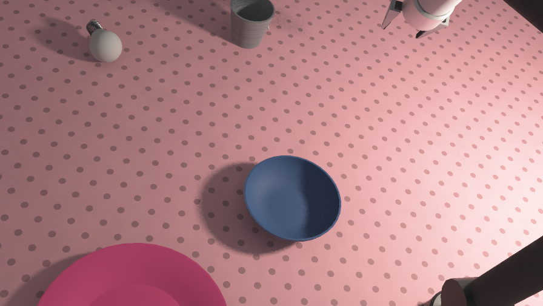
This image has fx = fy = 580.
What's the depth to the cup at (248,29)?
It's 43.5 in away.
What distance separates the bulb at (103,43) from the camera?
Estimated at 40.0 in.
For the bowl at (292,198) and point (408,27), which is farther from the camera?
Point (408,27) lies farther out.
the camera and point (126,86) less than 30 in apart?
No
